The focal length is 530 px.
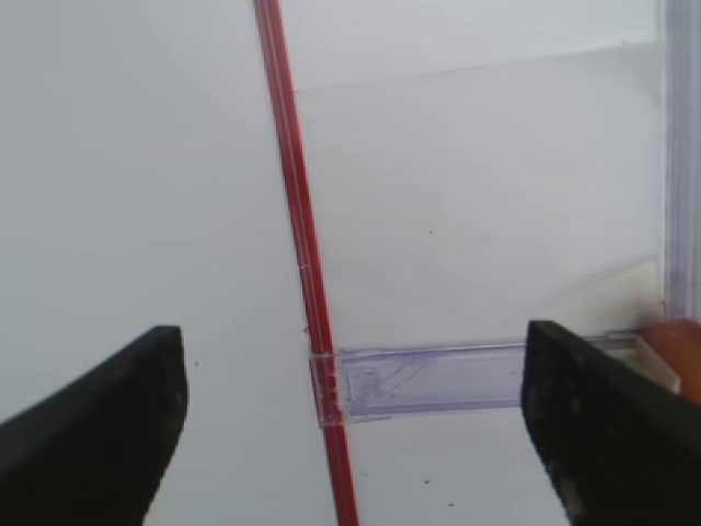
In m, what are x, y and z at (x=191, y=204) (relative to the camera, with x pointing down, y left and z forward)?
(-0.015, 0.076, 0.254)

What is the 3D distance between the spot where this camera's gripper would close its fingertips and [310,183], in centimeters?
13.7

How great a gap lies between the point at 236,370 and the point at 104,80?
15.2 cm

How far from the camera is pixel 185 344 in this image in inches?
10.83

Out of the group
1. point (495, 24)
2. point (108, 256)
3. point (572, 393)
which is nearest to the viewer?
point (572, 393)

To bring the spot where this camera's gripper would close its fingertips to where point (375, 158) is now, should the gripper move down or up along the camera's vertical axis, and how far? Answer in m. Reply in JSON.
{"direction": "up", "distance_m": 0.063}

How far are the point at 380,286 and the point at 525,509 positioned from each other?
144 mm

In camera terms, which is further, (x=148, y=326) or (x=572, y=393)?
(x=148, y=326)

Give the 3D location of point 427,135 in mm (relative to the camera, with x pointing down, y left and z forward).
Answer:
(-45, -33, 236)

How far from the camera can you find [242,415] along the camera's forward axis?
28.3 centimetres

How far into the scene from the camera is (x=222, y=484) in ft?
0.97

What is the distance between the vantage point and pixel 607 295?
248mm

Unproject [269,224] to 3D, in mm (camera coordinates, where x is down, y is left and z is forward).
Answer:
(-6, 39, 253)

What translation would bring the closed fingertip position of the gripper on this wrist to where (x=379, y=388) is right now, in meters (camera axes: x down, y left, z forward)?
(0.049, -0.013, 0.150)

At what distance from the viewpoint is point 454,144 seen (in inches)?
9.28

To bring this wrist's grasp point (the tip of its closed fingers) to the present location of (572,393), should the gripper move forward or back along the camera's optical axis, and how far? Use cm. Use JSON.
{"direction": "back", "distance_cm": 2.4}

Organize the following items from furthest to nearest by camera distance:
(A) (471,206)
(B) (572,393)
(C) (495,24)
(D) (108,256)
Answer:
(D) (108,256) → (A) (471,206) → (C) (495,24) → (B) (572,393)

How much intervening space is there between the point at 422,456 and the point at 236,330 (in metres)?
0.12

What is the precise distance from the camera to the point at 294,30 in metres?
0.23

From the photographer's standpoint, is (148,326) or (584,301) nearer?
(584,301)

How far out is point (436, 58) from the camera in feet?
0.74

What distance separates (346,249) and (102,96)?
130 millimetres

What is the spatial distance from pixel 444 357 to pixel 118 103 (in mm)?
193

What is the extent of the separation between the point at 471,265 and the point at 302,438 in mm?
128

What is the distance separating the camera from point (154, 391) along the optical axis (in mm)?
104

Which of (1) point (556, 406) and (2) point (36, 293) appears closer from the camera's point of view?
(1) point (556, 406)

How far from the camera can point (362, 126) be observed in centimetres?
23.7
